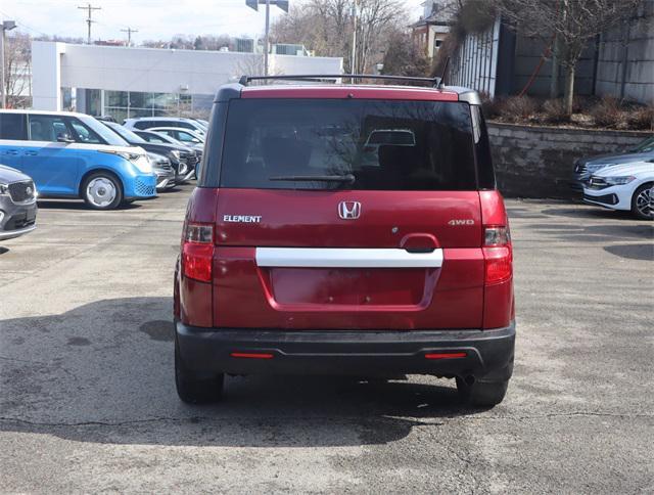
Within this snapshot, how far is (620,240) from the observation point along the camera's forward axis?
13234 mm

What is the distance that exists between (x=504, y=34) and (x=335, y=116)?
24.1m

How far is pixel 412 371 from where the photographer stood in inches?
188

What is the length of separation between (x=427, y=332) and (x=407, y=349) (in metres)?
0.15

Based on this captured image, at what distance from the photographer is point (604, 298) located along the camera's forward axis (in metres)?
9.00

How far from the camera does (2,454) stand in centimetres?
461

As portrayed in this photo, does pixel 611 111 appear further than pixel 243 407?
Yes

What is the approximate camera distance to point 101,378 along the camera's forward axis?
5.99 m

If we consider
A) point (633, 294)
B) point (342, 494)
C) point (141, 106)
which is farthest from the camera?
point (141, 106)

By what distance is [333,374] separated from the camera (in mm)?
4766

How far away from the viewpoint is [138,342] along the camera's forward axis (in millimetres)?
6973

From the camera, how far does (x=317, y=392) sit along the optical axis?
5.83 metres

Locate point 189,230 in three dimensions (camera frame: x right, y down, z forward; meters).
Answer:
(-0.76, -0.09, 4.77)

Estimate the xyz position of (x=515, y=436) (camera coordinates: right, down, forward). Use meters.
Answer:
(1.09, 1.09, 5.01)

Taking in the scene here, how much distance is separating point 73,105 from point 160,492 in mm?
55296

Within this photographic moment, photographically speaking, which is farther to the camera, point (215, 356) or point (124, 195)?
point (124, 195)

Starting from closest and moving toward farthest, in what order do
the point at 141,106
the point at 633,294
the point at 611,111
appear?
the point at 633,294 < the point at 611,111 < the point at 141,106

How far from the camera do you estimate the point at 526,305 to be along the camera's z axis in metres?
8.65

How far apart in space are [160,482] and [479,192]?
7.47 ft

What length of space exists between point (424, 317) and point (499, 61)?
2434cm

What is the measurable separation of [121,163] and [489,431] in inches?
513

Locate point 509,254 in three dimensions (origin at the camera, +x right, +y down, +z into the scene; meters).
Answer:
(1.02, 0.04, 4.84)

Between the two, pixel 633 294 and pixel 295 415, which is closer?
pixel 295 415
